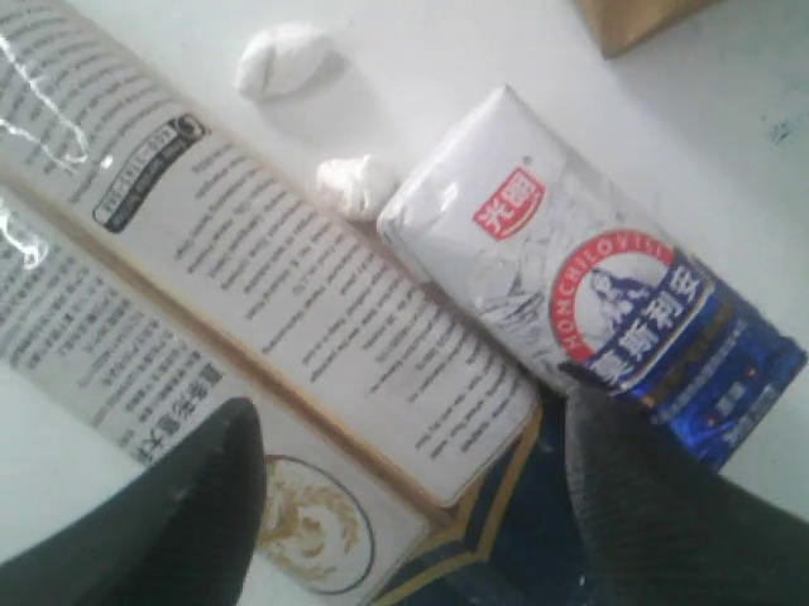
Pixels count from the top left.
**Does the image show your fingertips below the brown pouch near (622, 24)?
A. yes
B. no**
A. yes

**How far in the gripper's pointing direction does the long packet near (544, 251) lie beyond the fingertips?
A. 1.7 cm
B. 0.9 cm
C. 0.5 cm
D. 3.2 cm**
D. 3.2 cm

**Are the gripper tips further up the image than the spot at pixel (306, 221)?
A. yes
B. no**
B. no

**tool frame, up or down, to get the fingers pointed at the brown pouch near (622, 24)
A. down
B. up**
B. up

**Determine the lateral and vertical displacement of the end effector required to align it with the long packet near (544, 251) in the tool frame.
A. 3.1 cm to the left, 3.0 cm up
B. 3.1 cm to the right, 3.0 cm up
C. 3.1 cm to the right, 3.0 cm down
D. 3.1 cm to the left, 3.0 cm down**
B. 3.1 cm to the right, 3.0 cm up

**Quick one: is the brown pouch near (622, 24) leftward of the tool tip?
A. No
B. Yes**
A. No

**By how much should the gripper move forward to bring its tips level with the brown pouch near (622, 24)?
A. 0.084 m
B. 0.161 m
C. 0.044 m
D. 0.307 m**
A. 0.084 m

